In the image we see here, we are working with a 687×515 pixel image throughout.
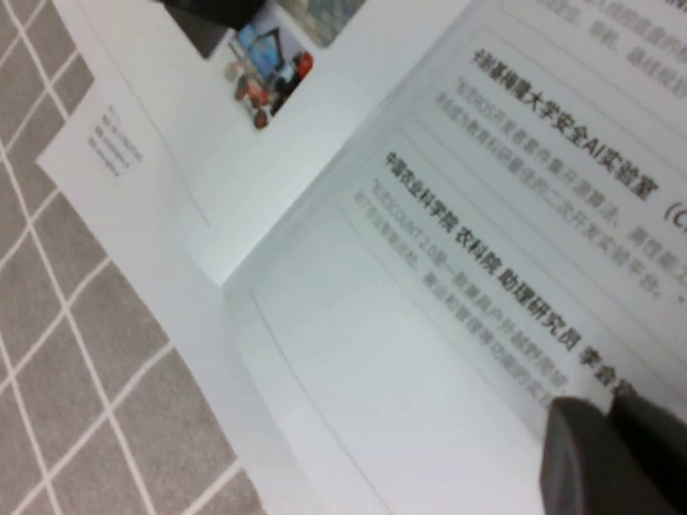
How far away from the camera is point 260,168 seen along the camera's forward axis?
0.189m

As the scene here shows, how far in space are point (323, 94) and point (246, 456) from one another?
0.339 feet

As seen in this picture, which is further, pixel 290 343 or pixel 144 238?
pixel 144 238

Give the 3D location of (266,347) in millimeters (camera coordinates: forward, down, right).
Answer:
(176, 20, -20)

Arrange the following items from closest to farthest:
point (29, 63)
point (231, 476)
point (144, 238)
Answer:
point (231, 476)
point (144, 238)
point (29, 63)

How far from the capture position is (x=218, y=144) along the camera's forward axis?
200mm

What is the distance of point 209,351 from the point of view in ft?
0.649

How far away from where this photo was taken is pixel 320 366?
16.5cm

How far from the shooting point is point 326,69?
0.181 m

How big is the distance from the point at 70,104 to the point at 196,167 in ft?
0.313

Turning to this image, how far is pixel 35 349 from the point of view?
9.85 inches

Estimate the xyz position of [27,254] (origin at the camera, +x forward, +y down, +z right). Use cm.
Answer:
(26.5, -0.7, -12.6)

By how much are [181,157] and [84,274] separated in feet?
0.214

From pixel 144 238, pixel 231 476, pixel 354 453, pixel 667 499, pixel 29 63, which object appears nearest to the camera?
pixel 667 499

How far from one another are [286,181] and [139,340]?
0.262ft

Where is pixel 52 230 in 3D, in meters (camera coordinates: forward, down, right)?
(0.258, -0.016, -0.114)

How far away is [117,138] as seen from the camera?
0.241 meters

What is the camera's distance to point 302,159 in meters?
0.181

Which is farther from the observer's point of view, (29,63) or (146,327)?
(29,63)

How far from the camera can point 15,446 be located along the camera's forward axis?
246 millimetres

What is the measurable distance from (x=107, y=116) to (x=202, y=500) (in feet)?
0.473

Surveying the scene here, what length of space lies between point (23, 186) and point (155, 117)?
89 mm

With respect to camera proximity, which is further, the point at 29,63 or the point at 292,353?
the point at 29,63
